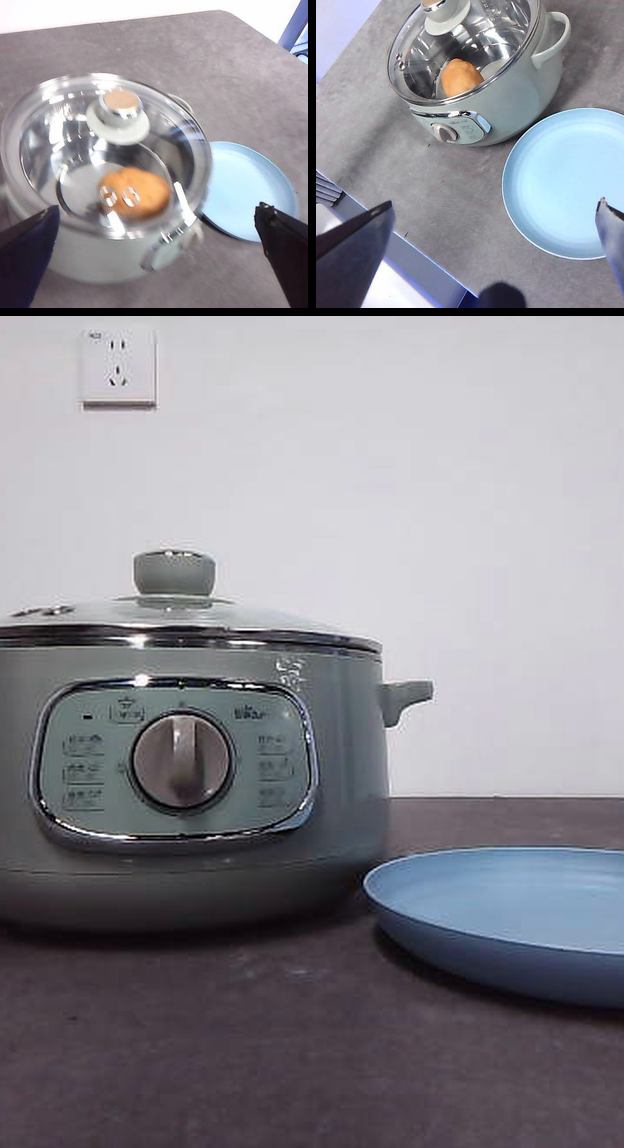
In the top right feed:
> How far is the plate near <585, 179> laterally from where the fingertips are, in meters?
Right 0.12 meters
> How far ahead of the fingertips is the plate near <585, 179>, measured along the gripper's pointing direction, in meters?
Around 0.23 meters
